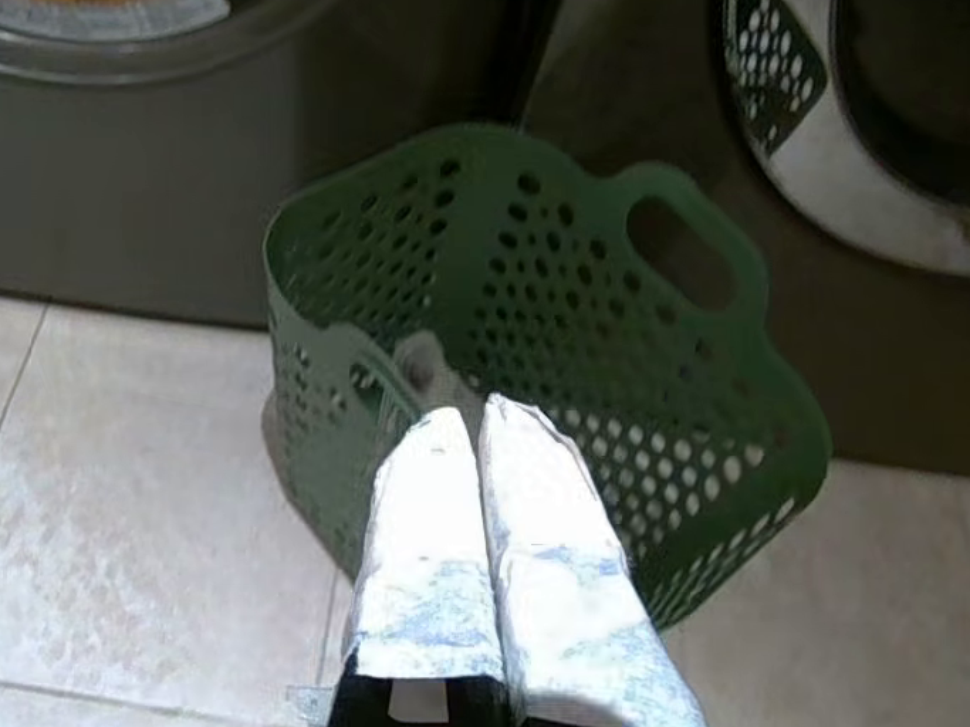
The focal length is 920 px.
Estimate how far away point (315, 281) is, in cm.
71.5
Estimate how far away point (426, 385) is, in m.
0.828
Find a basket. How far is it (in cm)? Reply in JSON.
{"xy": [577, 256], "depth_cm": 73.8}
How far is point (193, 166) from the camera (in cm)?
77.0
